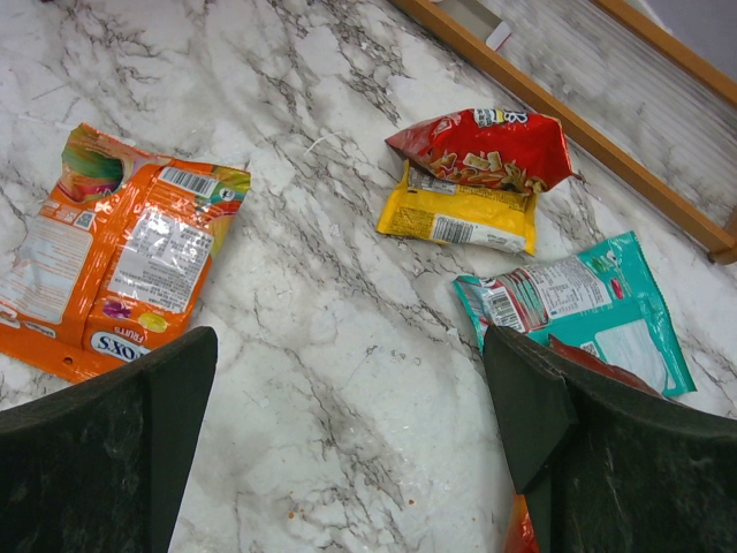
Depth estimate for the orange packet at (115, 255), please. Report lengths in inches. A rough figure will do. Answer: 11 inches.
Where along the depth axis is point (112, 493), counting from the camera? Report lengths in inches. A rough figure will do. Answer: 3 inches.
From this vantage point, how far off is point (157, 242)? Report lengths in inches. A rough figure will do. Answer: 12 inches.
Between the orange packet at (115, 255) and point (325, 33), what's the distance? Report lengths in inches. A rough figure will do. Answer: 11 inches.
Please estimate how far point (689, 248) lies from point (461, 144). Report lengths in inches. A rough figure will do. Answer: 10 inches.
Camera-wise, point (305, 425) or point (689, 248), which is closer? Answer: Point (305, 425).
quick q: point (461, 144) farther from cam than point (325, 33)? (Y/N) Answer: N.
Depth estimate for point (716, 48), please. Report lengths in inches. A rough figure will do. Answer: 18 inches.
